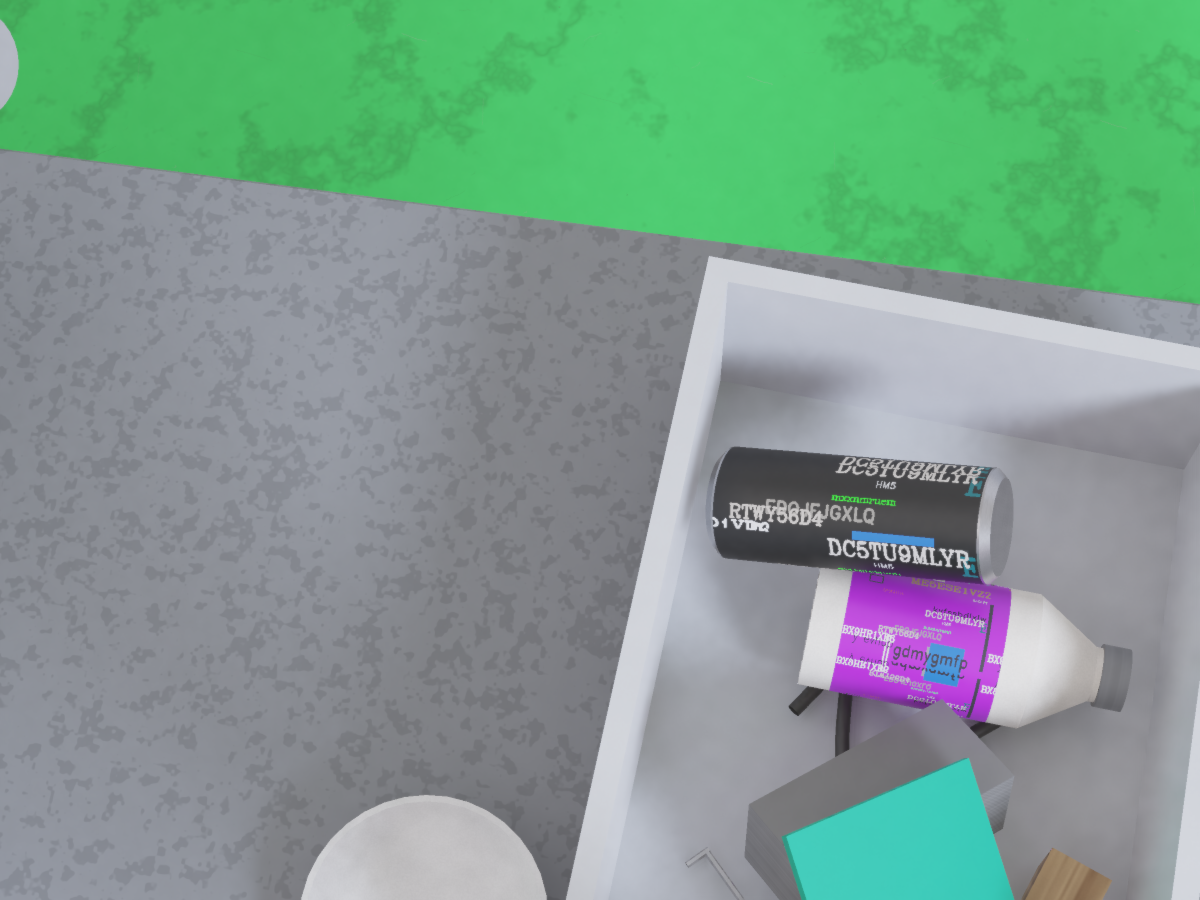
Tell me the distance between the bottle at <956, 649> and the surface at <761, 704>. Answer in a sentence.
Going straight from the bottle at <956, 649> to the surface at <761, 704> covers 0.110 m.
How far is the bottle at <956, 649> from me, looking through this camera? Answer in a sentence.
Relative to the camera, the bottle at <956, 649> sits at a depth of 1.081 m.
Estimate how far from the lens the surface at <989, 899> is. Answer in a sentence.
Seen from the camera, the surface at <989, 899> lies at a depth of 1.042 m.
